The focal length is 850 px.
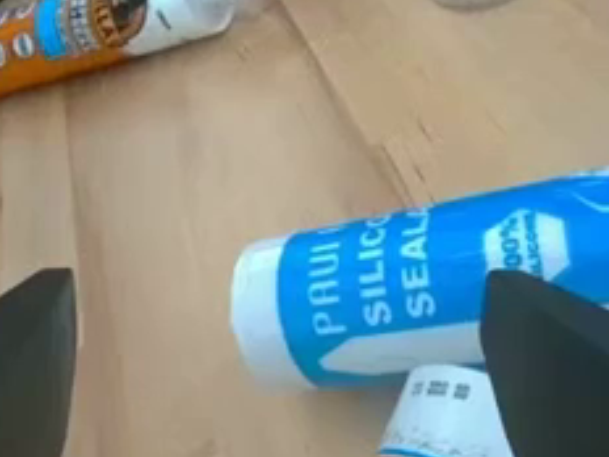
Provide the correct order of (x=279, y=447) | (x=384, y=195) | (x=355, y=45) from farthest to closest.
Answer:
(x=355, y=45) > (x=384, y=195) > (x=279, y=447)

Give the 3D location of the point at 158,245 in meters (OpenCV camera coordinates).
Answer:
(-0.063, 0.007, 0.364)

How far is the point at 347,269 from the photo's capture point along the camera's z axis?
0.783ft

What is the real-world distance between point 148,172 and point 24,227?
0.254 feet

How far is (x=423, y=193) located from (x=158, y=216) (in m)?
0.126

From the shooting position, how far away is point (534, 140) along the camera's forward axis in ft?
0.987

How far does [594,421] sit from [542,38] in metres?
0.267

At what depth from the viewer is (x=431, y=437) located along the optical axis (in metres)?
0.194

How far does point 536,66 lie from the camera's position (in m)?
0.322

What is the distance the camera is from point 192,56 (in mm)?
450

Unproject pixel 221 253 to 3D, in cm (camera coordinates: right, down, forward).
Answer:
(-3.4, 1.0, 34.1)

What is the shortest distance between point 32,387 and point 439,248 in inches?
6.16

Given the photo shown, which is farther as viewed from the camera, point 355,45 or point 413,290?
point 355,45

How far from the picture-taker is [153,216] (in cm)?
37.8

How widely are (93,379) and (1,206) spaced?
16.0cm

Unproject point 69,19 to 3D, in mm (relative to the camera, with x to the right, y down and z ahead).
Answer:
(-130, -115, 453)

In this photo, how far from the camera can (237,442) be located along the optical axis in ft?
0.923

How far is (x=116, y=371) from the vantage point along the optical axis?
0.328 metres

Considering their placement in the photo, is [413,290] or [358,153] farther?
[358,153]

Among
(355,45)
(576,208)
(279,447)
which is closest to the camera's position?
(576,208)

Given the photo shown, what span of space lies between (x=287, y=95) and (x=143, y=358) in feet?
0.449

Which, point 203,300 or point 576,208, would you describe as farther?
point 203,300

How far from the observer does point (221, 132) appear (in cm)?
39.3
